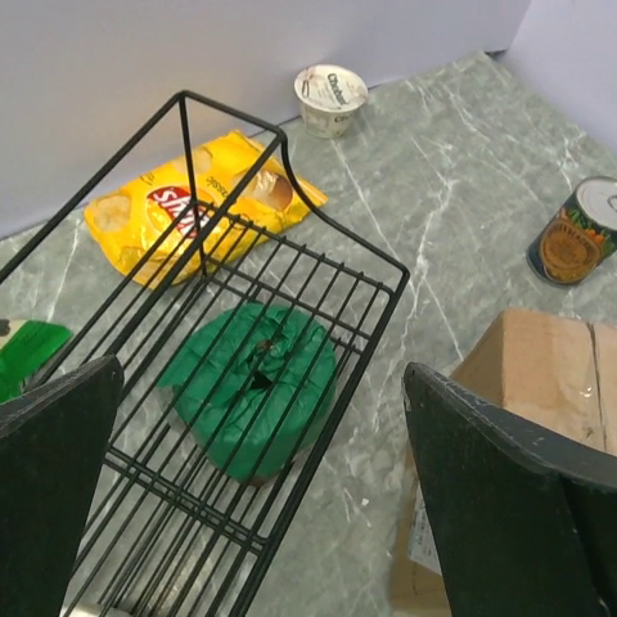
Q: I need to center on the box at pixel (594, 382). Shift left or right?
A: right
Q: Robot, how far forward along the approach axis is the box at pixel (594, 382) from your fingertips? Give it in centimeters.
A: 7.3
